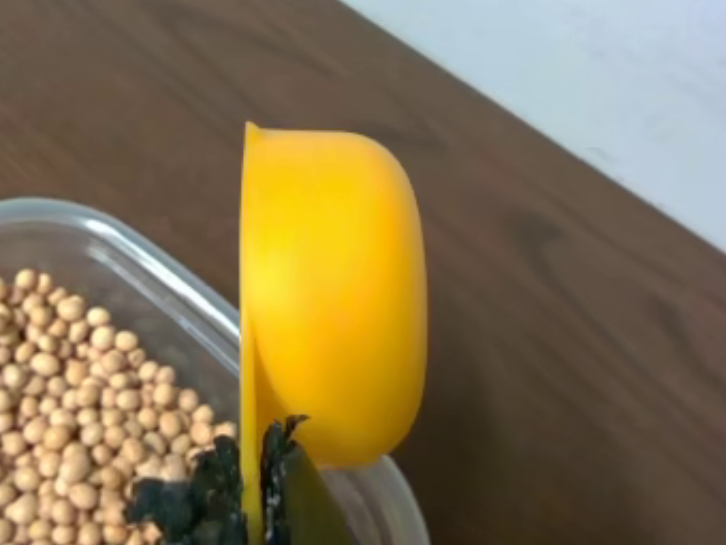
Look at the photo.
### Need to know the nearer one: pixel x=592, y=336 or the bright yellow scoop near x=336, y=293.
The closer one is the bright yellow scoop near x=336, y=293.

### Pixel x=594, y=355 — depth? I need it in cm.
I'd estimate 33.5 cm.

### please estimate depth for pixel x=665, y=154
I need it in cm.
It's 39.3 cm away.

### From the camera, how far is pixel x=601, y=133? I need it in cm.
Depth: 40.3 cm.

